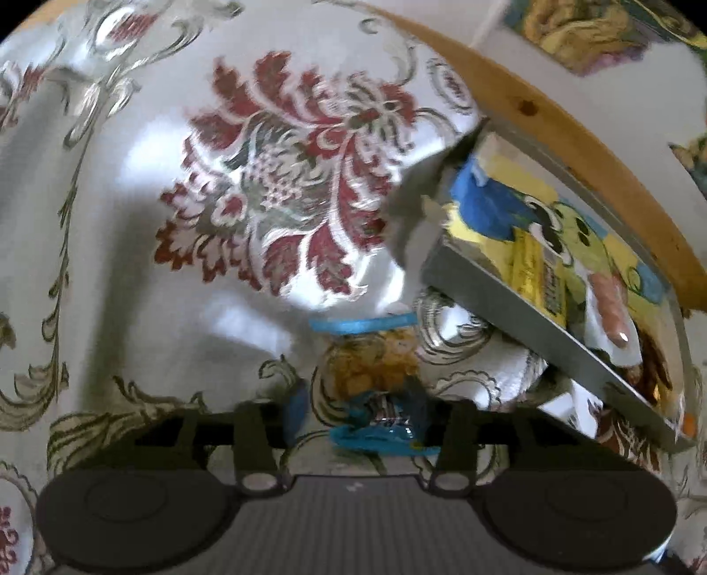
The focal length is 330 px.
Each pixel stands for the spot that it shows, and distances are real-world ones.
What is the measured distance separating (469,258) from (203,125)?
0.159m

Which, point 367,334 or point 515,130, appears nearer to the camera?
point 367,334

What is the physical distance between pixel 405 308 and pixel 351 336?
42 millimetres

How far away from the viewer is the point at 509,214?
0.268 metres

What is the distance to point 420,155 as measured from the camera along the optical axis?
0.211m

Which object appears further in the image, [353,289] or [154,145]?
[353,289]

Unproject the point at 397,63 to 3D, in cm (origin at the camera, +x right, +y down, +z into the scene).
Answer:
(3.1, -19.1, 20.3)

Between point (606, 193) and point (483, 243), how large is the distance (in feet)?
0.800

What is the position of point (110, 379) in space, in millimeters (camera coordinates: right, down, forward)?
(-104, 31, 107)

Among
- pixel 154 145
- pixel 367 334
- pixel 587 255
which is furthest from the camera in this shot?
pixel 587 255

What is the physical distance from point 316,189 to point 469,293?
0.361 ft

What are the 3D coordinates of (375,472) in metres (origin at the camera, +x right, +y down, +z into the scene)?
(0.009, 0.080, 0.146)

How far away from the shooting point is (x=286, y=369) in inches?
6.61

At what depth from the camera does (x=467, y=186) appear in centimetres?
20.9

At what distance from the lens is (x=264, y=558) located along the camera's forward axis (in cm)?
4.2

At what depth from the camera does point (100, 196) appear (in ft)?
0.344

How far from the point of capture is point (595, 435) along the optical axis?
0.603 ft

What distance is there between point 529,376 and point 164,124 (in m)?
0.261

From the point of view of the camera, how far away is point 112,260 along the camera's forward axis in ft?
0.361

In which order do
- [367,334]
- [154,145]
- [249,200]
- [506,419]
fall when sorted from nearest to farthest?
[506,419] < [154,145] < [249,200] < [367,334]

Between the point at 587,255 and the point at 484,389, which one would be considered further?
the point at 587,255

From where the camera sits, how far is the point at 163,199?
0.422 ft

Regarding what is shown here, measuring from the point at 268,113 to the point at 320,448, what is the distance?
18.4cm
